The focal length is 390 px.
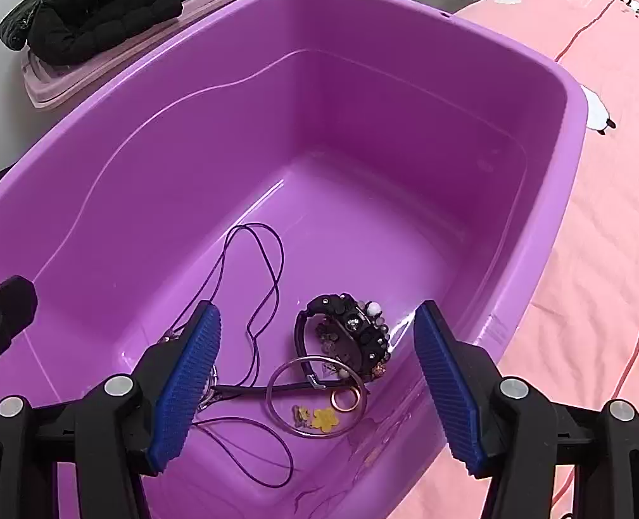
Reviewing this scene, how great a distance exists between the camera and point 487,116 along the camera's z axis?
0.24m

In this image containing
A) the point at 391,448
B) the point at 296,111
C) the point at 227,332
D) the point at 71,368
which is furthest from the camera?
the point at 296,111

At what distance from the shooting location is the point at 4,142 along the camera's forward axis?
3.244 ft

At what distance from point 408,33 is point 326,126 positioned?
142 mm

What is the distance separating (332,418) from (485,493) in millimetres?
138

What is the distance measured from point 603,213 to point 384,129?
0.26 m

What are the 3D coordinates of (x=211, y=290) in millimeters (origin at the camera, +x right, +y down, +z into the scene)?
(-95, 28, 336)

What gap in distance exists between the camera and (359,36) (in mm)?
265

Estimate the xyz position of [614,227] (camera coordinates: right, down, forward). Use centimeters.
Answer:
(31.4, -2.5, 32.6)

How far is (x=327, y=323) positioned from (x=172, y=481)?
18.1 centimetres

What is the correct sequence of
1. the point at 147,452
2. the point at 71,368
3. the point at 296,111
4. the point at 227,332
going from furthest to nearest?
the point at 296,111
the point at 227,332
the point at 71,368
the point at 147,452

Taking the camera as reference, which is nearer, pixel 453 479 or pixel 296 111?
pixel 453 479

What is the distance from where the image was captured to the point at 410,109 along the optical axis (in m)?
0.29

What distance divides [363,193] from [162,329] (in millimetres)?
227

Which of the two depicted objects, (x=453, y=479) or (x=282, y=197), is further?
(x=282, y=197)

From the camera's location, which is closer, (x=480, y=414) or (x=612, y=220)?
(x=480, y=414)

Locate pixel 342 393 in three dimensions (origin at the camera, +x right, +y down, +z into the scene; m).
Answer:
(0.018, 0.104, 0.289)

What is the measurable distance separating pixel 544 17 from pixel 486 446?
75.7 cm

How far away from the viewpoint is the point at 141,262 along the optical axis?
0.30 metres

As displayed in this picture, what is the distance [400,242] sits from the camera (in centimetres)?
34.6

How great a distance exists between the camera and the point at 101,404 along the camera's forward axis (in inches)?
2.74

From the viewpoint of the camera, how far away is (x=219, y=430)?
28.3 centimetres

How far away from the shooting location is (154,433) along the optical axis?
0.07 meters
